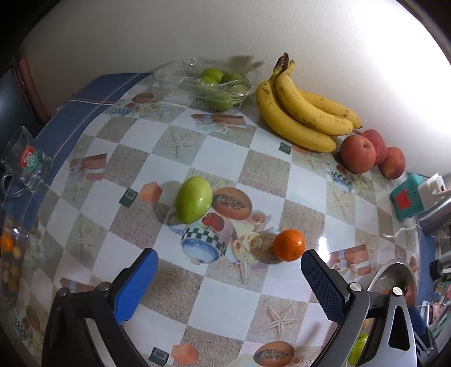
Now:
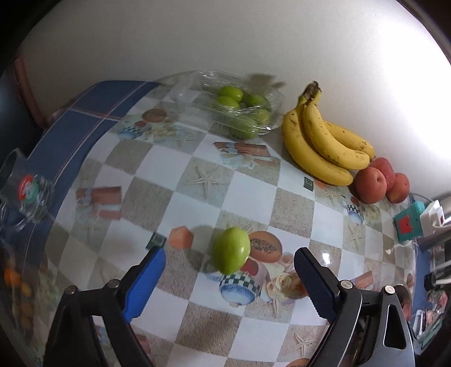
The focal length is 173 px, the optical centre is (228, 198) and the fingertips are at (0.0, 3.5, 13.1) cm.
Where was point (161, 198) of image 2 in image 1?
[138, 159]
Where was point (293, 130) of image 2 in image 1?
[266, 97]
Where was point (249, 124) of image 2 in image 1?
[224, 95]
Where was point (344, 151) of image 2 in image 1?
[320, 114]
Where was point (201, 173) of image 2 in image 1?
[175, 137]
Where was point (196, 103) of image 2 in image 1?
[178, 83]
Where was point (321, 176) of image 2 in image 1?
[299, 142]
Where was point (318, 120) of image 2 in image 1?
[290, 86]
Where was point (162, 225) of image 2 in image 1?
[136, 182]
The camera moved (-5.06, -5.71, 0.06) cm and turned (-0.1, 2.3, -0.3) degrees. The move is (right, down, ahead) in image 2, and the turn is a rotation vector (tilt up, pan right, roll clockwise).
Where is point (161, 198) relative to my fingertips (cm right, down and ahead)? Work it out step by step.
Match in image 1: (138, 159)
Lens distortion: too large to triangulate
Estimated depth ~ 21.8 cm
Right of the camera ~ -8.9 cm
Down from the camera ~ -0.1 cm
Offset = (right, down, depth) - fingertips = (-8.9, -0.1, 21.8) - (0.0, 3.5, 13.1) = (-8.9, -3.6, 8.7) cm
Between the fingers? no
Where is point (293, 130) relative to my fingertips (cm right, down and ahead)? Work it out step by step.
Match in image 1: (266, 97)
Lens distortion: significant, but it mostly cancels in the depth
With the camera's turn undone = (266, 97) rotated by (0.1, -2.3, 0.3) degrees = (259, 98)
Disparity in x = 259 - 293 = -34 px
Pixels from centre = 259 - 228 = 31 px
Depth = (focal length * move right - pixels from centre * move ahead) / disparity = (173 * (-5.06) - 31 * 0.06) / (-34) = (-875.38 - 1.86) / (-34) = -877.24 / (-34) = 25.8 cm
Right of the camera ~ 10.7 cm
Down from the camera ~ -11.4 cm
Offset = (right, down, depth) - fingertips = (10.7, -11.4, 25.8) - (0.0, 3.5, 13.1) = (10.7, -14.9, 12.7) cm
Between the fingers? no
